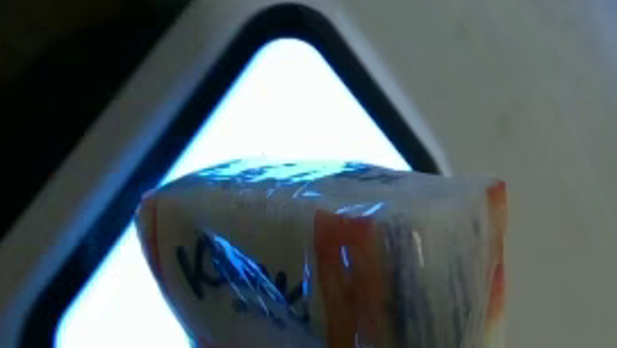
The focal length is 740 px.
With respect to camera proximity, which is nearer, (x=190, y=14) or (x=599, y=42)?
(x=190, y=14)

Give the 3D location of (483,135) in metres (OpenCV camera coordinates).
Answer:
(0.057, -0.012, 0.233)

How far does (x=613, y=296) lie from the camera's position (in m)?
0.28

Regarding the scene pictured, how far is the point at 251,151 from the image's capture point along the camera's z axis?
0.456ft

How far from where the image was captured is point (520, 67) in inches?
8.19

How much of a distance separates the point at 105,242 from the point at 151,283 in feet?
0.04

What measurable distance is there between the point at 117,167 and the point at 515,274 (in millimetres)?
204

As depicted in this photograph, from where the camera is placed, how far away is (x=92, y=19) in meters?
0.22

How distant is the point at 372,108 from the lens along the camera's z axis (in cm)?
16.1

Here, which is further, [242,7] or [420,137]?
[420,137]

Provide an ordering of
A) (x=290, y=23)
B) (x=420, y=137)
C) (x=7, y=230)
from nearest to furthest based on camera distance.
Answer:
(x=7, y=230) < (x=290, y=23) < (x=420, y=137)

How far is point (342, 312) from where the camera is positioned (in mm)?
86

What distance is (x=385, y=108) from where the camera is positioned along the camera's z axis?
0.16 m

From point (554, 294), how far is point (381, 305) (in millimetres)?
229

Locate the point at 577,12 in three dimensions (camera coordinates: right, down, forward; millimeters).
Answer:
(70, -42, 188)

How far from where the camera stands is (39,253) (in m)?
0.12

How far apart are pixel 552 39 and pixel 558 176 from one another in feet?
0.18

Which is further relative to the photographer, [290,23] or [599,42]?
[599,42]

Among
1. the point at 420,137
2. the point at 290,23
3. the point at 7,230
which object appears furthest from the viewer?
the point at 420,137

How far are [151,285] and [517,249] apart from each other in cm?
17.9

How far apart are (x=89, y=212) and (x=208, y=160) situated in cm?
2.2

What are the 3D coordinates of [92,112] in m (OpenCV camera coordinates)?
(-0.034, -0.010, 0.125)

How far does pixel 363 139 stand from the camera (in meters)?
0.16
